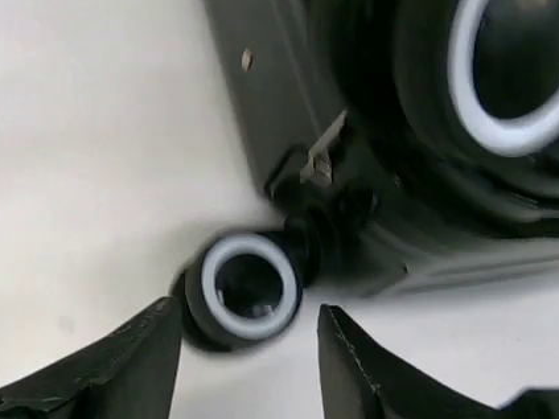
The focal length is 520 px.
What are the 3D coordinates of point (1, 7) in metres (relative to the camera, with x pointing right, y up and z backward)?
(-0.158, 0.115, -0.300)

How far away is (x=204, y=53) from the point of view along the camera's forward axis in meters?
0.35

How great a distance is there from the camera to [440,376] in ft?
0.98

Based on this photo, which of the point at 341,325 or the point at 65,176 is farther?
the point at 65,176

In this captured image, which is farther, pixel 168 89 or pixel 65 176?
pixel 168 89

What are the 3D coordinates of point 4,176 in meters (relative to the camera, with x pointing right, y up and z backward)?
(-0.133, 0.016, -0.249)

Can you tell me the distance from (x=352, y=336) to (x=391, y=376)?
0.02 meters

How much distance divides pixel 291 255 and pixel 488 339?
0.17 meters

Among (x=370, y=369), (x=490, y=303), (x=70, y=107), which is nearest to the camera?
(x=370, y=369)

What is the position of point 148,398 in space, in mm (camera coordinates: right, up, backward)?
(-29, -42, -110)

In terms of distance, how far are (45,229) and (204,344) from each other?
9.4 centimetres

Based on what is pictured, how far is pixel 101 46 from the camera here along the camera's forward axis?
31.6cm

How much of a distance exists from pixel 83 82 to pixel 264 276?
0.520 feet

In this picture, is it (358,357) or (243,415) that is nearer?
(358,357)

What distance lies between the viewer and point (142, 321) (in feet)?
0.40

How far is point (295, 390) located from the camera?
0.26 metres

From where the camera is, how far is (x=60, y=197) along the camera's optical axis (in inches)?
10.08

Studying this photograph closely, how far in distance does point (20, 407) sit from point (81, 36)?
288 millimetres

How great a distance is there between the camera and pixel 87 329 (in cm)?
22.9

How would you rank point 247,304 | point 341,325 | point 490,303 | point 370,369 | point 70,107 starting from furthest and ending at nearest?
point 490,303
point 70,107
point 247,304
point 341,325
point 370,369

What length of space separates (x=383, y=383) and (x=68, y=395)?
5.1 centimetres

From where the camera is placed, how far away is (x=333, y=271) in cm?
26.0

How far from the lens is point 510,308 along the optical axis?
0.35m
